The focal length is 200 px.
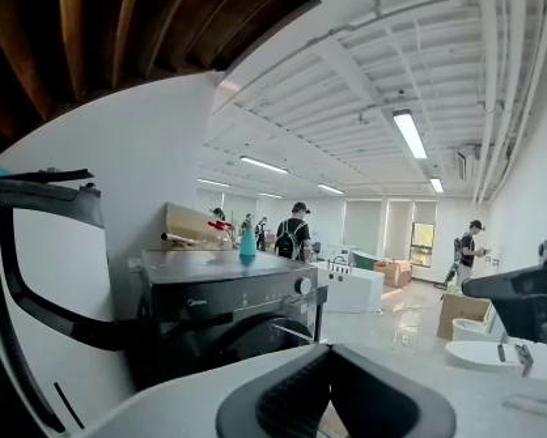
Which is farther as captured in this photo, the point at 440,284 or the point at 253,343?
the point at 440,284

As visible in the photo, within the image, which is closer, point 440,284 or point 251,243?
point 251,243

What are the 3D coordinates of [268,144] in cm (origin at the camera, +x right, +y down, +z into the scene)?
(-12.5, -148.5, 396.4)

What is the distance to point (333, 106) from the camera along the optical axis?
2.377 meters

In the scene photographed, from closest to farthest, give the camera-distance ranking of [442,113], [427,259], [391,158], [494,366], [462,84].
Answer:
[494,366] < [462,84] < [442,113] < [391,158] < [427,259]

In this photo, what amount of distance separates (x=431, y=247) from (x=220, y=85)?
18.203 feet

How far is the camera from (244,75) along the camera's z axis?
175.5 centimetres

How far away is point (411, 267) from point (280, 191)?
4.344 meters

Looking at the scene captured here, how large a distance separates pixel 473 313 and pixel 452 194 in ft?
12.884

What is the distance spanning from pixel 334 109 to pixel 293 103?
1.755 feet

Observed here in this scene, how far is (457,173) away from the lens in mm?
3047

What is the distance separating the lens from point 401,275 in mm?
3969

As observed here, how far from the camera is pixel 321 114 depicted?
261.6 cm

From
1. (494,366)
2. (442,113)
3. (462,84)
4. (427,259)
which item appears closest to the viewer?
(494,366)

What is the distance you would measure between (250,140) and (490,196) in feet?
18.873

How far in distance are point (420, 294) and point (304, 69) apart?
183.57 inches

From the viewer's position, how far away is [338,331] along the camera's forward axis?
220.4cm

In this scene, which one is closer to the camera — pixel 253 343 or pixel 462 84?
pixel 253 343

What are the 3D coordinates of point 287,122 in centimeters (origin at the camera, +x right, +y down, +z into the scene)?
(16.3, -151.6, 301.9)

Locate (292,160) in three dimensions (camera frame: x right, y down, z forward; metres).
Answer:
(0.410, -1.389, 4.638)

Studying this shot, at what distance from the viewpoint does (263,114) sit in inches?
114.19

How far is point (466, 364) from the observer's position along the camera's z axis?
0.711m

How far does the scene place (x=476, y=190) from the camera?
2.793 m
